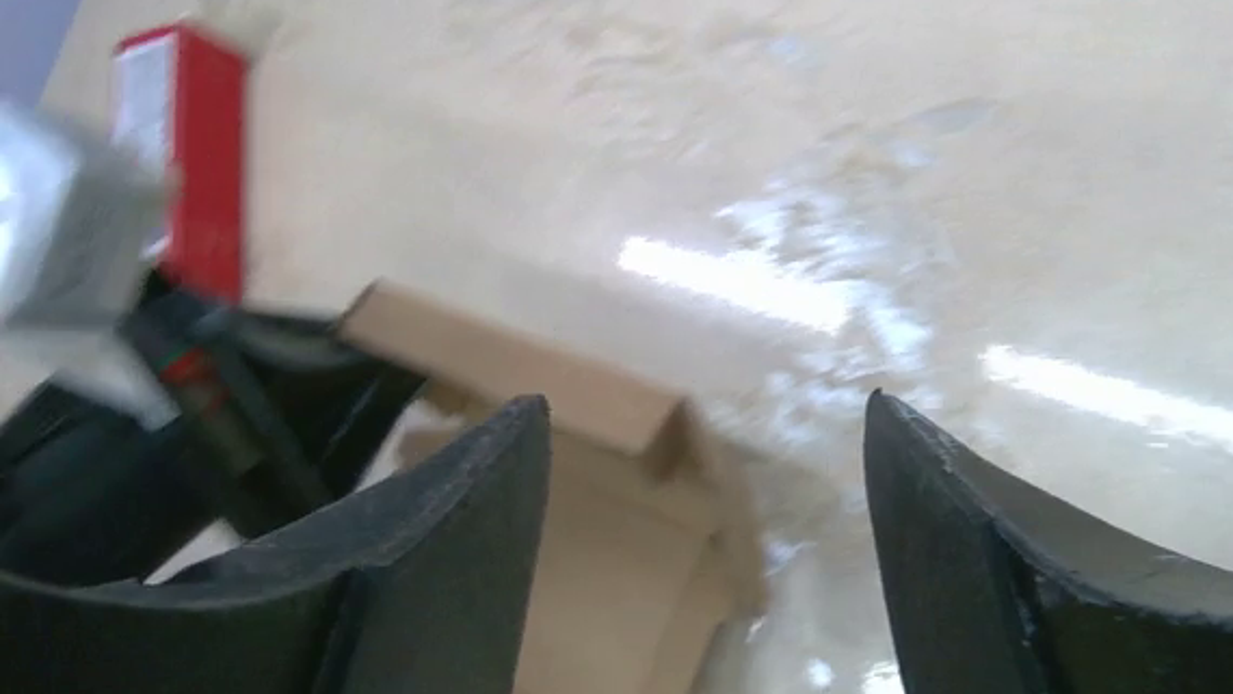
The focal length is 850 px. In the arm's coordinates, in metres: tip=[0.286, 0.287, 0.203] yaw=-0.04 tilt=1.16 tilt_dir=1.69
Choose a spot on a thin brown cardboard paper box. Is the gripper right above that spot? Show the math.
Thin brown cardboard paper box: at (652, 539)
Going straight down, the gripper lands at: (879, 477)
Offset right in the image ≈ -0.093 m
Offset up in the image ≈ -0.024 m
Image right, in the arm's axes = (cos(yaw), sin(yaw)) = (cos(-0.04), sin(-0.04)) = (0.999, -0.040)
Image up, in the arm's axes = (-sin(yaw), cos(yaw)) = (0.040, 0.999)
Move = offset right × image right + offset up × image up = -0.093 × (0.999, -0.040) + (-0.024) × (0.040, 0.999) = (-0.094, -0.020) m
New position = tip + move = (0.286, 0.287) + (-0.094, -0.020) = (0.192, 0.267) m
Distance to move = √((-0.094)² + (-0.020)²) = 0.096 m
Lined up (within 0.02 m)? 0.096 ≥ 0.02, so no
